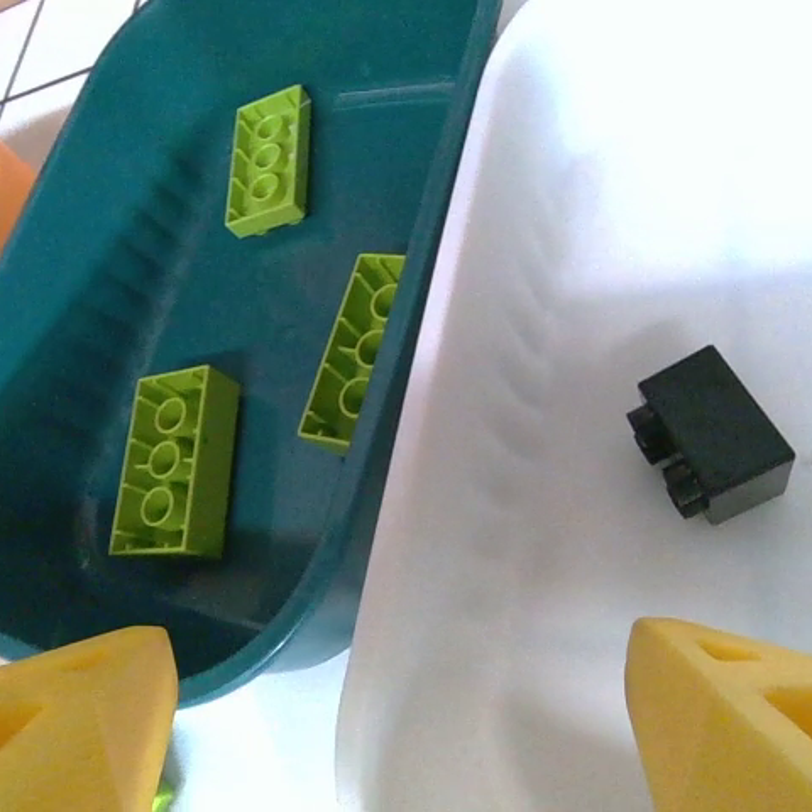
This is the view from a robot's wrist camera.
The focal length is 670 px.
1. depth of the lime green brick at (176, 460)
23.0 cm
2. Where is the lime green brick at (176, 460) left-right relative to the gripper fingers, and how far?
7.3 cm left
